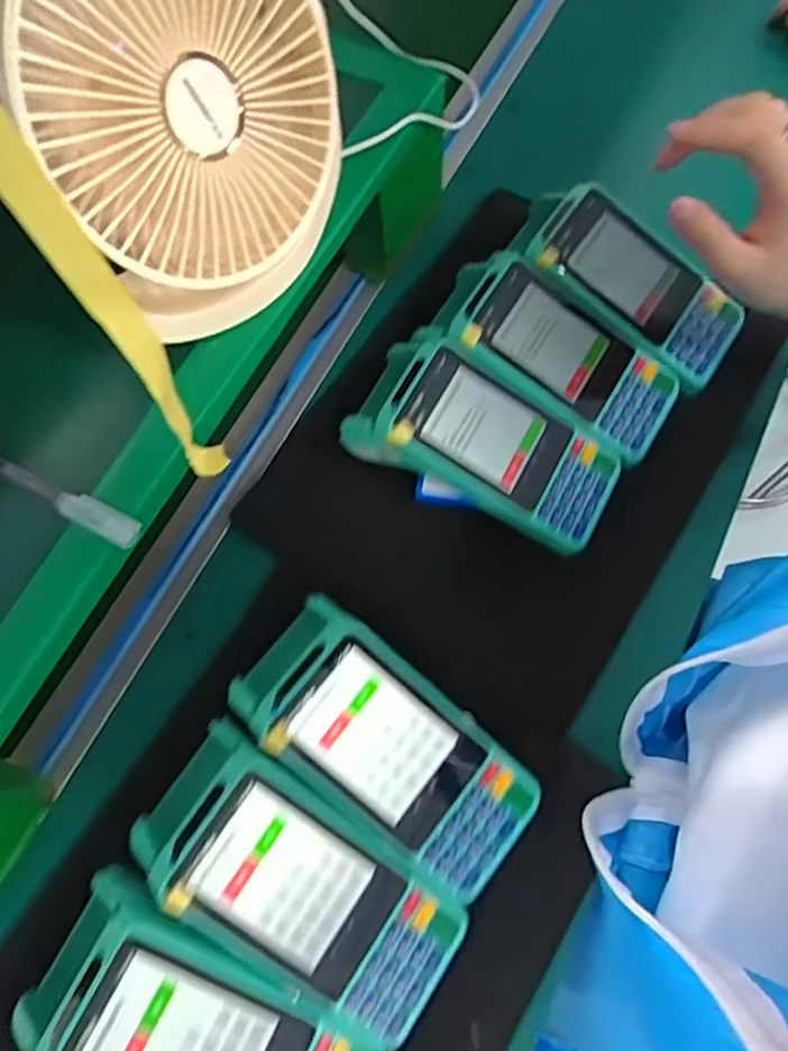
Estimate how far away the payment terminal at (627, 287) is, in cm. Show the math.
Edge pixels: (536, 202), (725, 356)
Real size ≈ 16.8 cm
Size in the image = √((725 − 536)² + (356 − 202)²) = 244 px
Focal length ≈ 650 px
Depth = focal length × real size ÷ size in the image = 650 × 16.8 ÷ 244 = 44.8 cm
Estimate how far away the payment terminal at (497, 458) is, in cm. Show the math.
Edge pixels: (375, 382), (609, 500)
Real size ≈ 16.6 cm
Size in the image = √((609 − 375)² + (500 − 382)²) = 262 px
Depth = focal length × real size ÷ size in the image = 650 × 16.6 ÷ 262 = 41.2 cm
